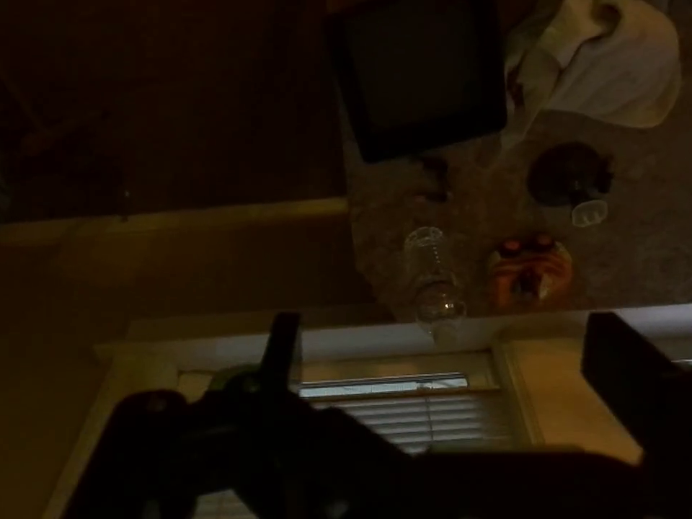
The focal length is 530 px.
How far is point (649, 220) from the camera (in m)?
0.738
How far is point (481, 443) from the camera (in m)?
0.819
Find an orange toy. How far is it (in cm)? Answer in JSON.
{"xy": [530, 275], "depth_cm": 72.9}
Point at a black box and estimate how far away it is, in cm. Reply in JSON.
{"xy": [419, 72], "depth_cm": 60.5}
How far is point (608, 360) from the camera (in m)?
0.145
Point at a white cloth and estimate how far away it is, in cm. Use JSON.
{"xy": [623, 69], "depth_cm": 57.2}
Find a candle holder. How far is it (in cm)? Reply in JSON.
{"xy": [563, 175], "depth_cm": 67.7}
